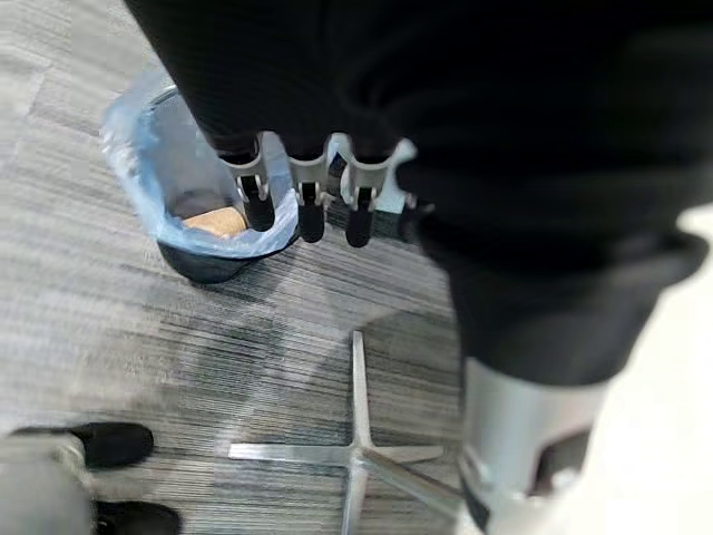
Operator: I need to know: is the spot at (84, 35) over 0.36 m from the camera?
A) Yes
B) No
Robot: A)
Operator: How far off is the spot at (315, 477) from whoever took this picture?
A) 0.17 m
B) 0.33 m
C) 0.64 m
Robot: C)
Operator: What's the distance between the spot at (315, 477) and the spot at (177, 396)?
A) 0.29 m
B) 0.18 m
Robot: A)
Operator: Tell me how far into the scene the spot at (177, 396) sits, measured from the camera.
A) 0.13 m
B) 0.34 m
C) 0.21 m
D) 0.56 m
Robot: D)
Operator: If you measured straight from the spot at (84, 35) to the spot at (502, 395) with a ruler, what would you get?
A) 0.23 m
B) 0.82 m
C) 0.43 m
Robot: B)
Operator: Checking: how far is the spot at (502, 395) from my camera right now?
A) 0.02 m
B) 0.03 m
C) 0.04 m
D) 0.07 m
Robot: D)
Operator: Along the optical axis, what's the offset from the spot at (414, 188) to the spot at (139, 365)?
A) 0.33 m
B) 0.69 m
C) 0.47 m
Robot: C)
